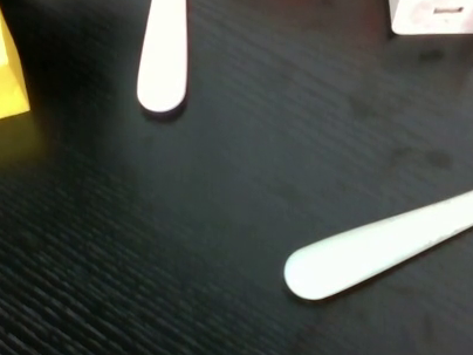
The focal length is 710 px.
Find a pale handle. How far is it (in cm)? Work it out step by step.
Position in the image: (164, 63)
Opposite edges: (146, 26), (186, 26)
Size in pixels = 186 − 146 = 40 px
Physical size ≈ 2.0 cm
Depth = focal length × physical size / size in pixels = 710 × 2.0 / 40 = 35.5 cm
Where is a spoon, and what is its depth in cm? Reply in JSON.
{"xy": [328, 267], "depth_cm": 29.0}
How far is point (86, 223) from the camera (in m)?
0.311
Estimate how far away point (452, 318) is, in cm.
28.2
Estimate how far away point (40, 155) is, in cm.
32.8
